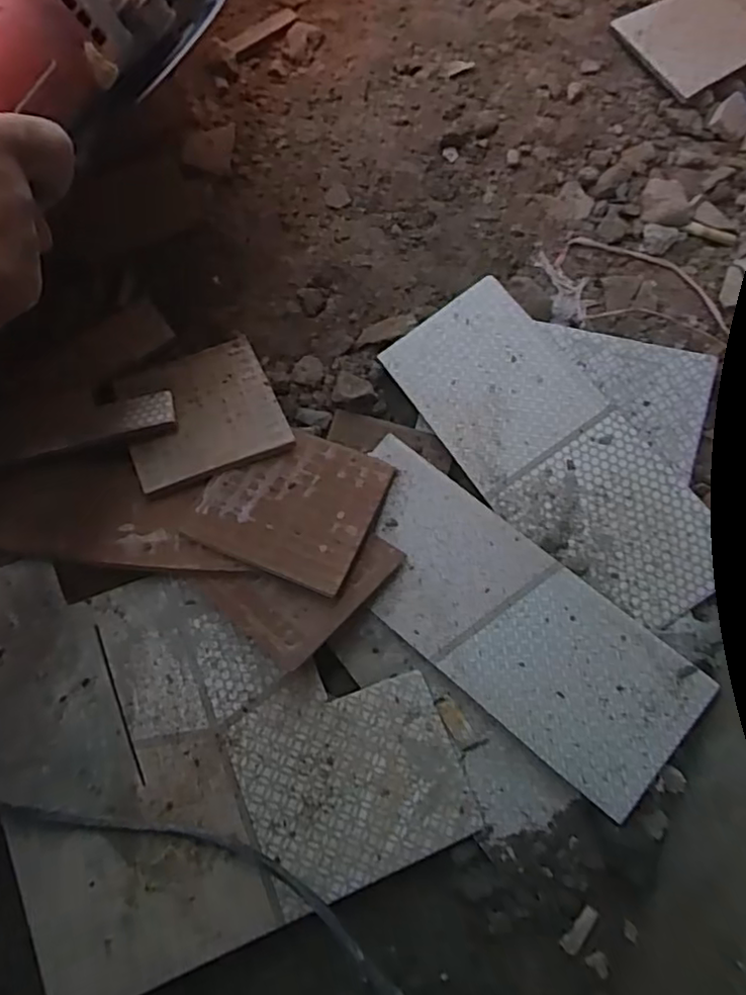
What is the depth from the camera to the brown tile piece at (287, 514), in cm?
39.4
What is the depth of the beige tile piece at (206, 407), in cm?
41.9
